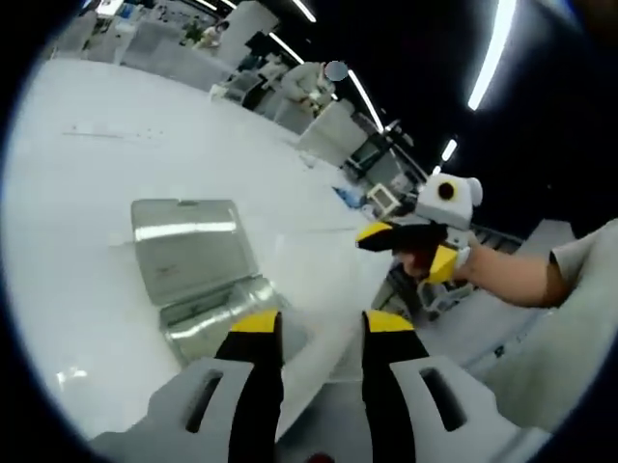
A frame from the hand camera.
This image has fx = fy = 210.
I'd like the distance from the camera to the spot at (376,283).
About 65.9 cm.
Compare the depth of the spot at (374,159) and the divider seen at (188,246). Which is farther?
The spot at (374,159).
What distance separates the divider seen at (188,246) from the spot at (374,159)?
About 214.0 cm.
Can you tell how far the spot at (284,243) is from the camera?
About 45.3 cm.
